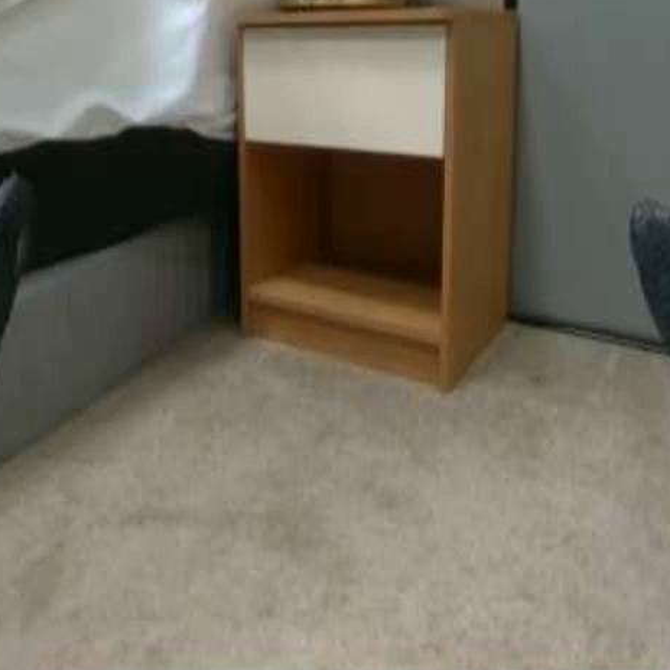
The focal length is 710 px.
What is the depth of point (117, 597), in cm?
67.8
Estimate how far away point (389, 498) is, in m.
0.803
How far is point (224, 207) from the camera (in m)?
1.250
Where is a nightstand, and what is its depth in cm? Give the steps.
Position in the image: (374, 191)
Endpoints: (240, 196), (513, 196)
Span in pixels = 513 − 240 = 273 px
Actual span ≈ 45.6 cm
Depth = focal length × actual span ÷ span in pixels = 710 × 45.6 ÷ 273 = 118.6 cm
